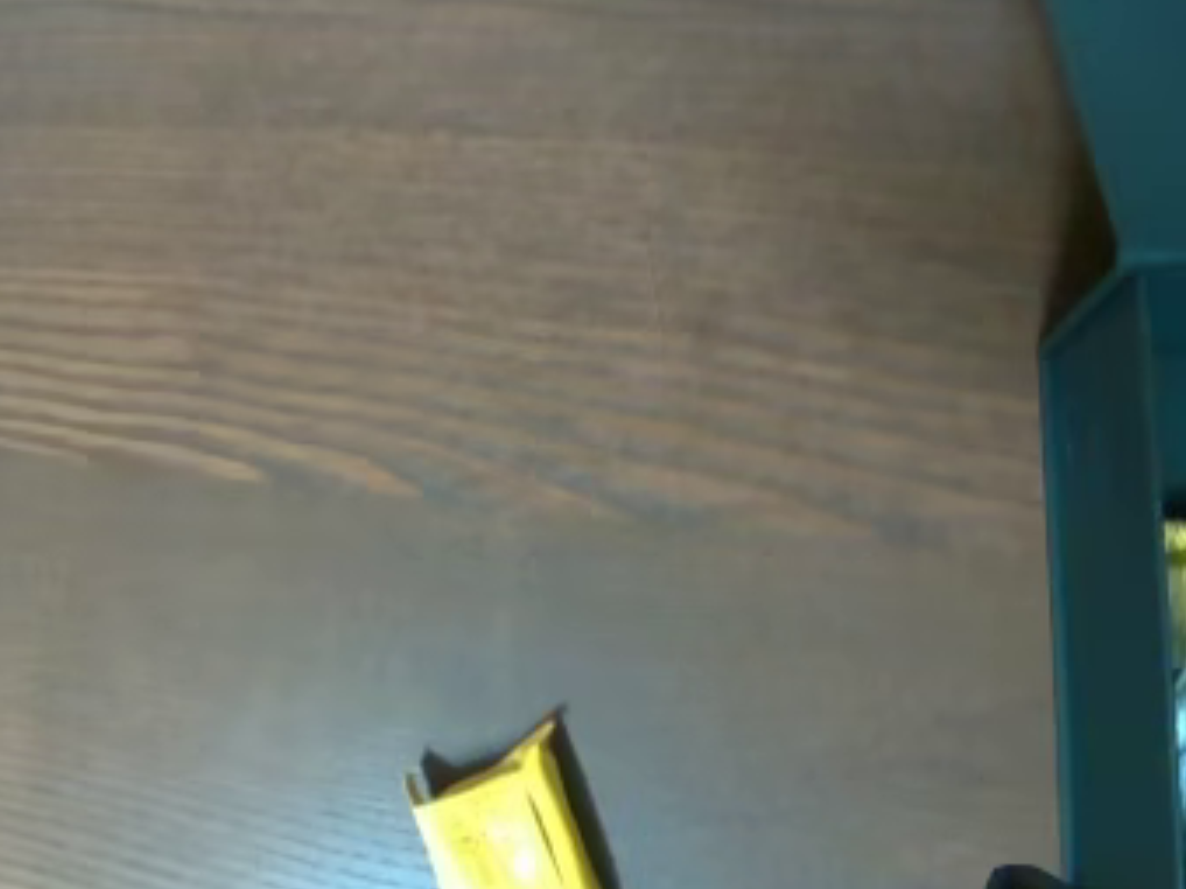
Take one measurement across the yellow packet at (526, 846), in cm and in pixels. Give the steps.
Real size ~ 4.9 cm
Endpoints: (435, 872), (577, 832)
Size in pixels = sqrt((577 - 435)**2 + (872 - 832)**2) = 148 px
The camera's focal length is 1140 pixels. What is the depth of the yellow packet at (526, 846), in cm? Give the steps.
Distance from the camera = focal length * real size / size in pixels = 1140 * 4.9 / 148 = 37.7 cm
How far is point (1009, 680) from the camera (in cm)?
37.0
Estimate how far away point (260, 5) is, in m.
0.467
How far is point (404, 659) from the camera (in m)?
0.418
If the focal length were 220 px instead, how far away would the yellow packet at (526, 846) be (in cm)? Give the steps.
Distance from the camera = focal length * real size / size in pixels = 220 * 4.9 / 148 = 7.3 cm
